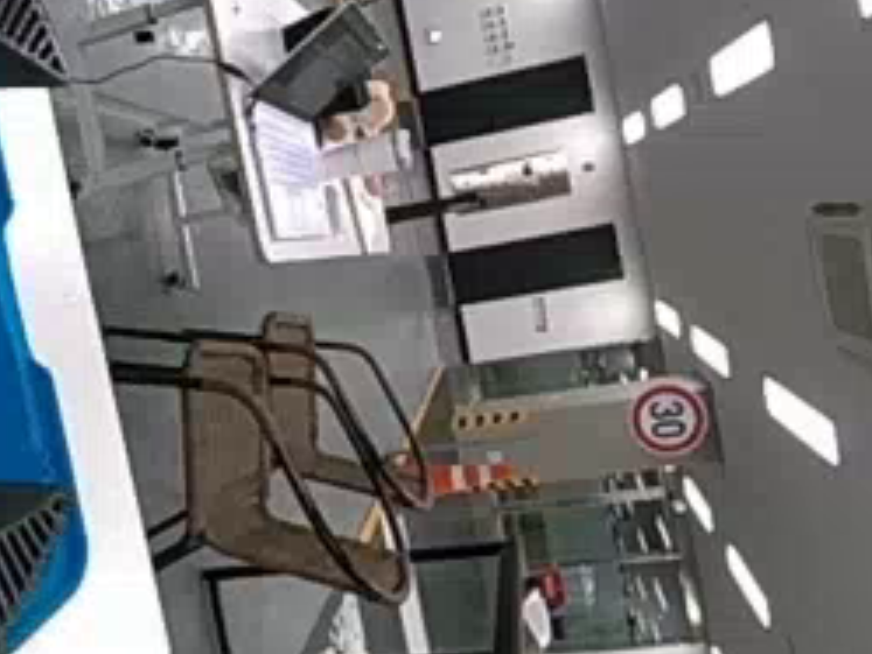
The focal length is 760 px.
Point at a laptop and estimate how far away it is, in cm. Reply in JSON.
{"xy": [330, 61], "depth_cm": 136.7}
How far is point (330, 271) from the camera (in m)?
4.68
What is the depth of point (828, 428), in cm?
470.5
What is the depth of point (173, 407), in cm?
231.6
